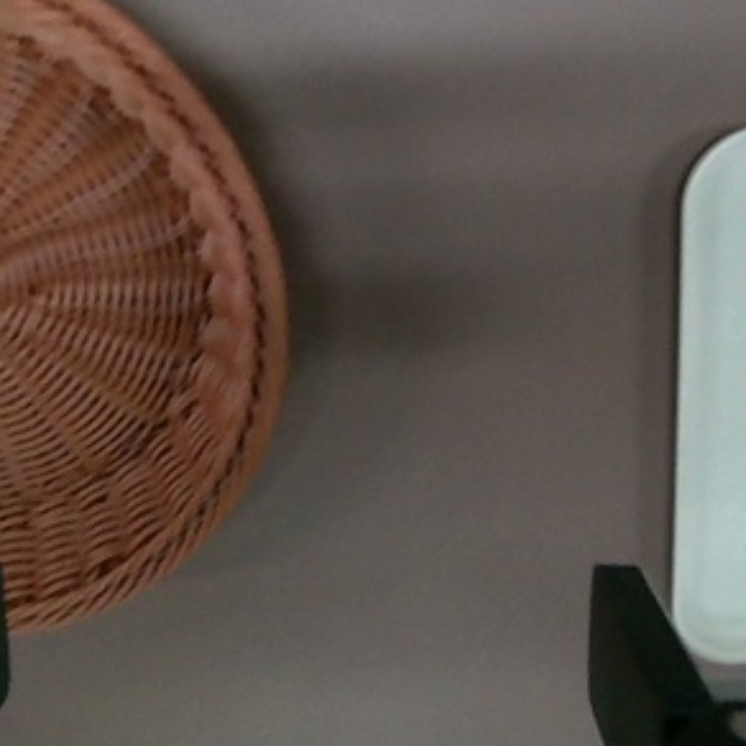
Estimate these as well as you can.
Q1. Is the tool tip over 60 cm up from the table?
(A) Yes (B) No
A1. B

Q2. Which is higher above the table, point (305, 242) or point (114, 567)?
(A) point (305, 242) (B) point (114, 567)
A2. B

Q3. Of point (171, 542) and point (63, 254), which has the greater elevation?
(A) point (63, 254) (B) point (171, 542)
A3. B

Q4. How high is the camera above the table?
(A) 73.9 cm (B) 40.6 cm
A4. B

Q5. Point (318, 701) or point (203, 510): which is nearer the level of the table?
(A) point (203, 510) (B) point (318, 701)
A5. B

